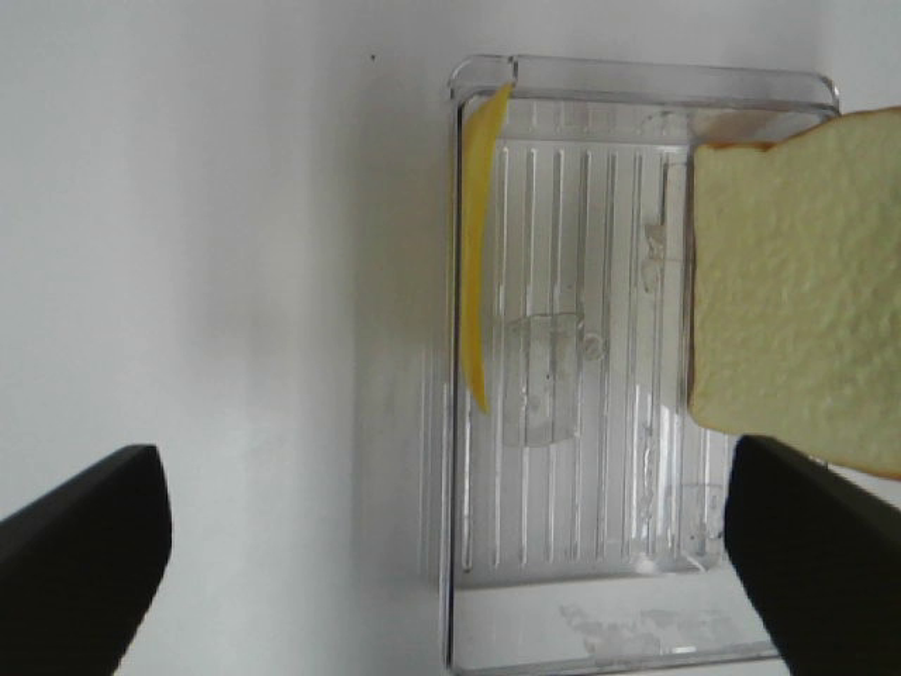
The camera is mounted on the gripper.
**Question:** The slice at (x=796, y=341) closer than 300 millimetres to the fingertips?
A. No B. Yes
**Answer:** B.

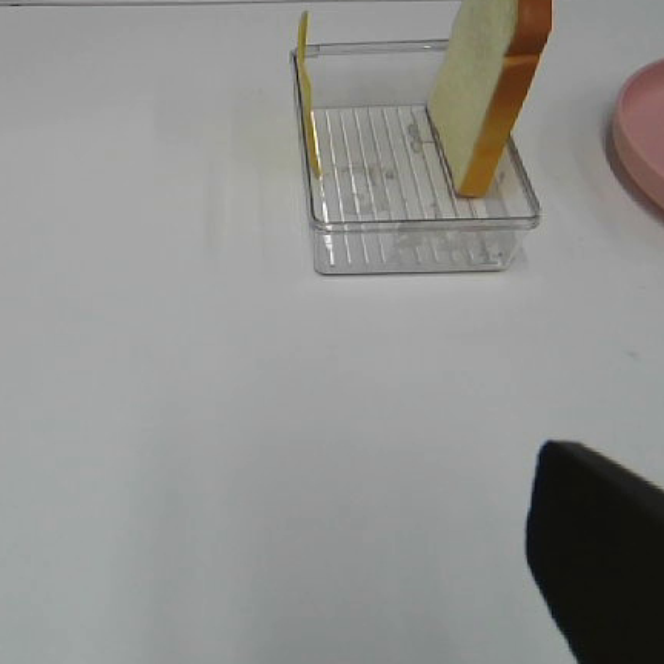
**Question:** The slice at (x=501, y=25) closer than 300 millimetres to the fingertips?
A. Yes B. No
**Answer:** B.

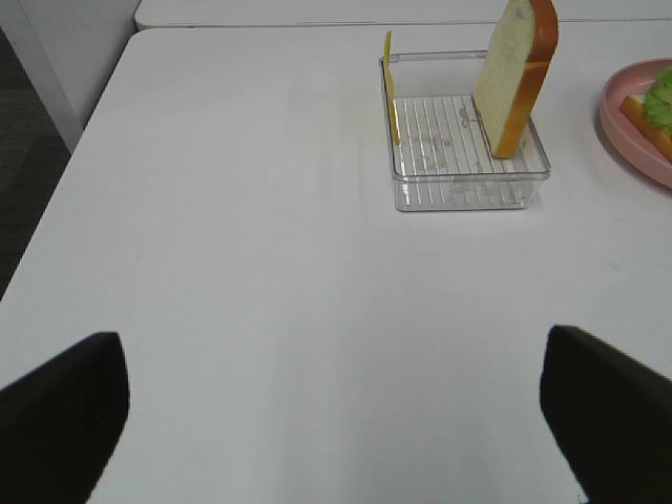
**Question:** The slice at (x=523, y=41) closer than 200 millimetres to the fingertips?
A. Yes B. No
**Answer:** B.

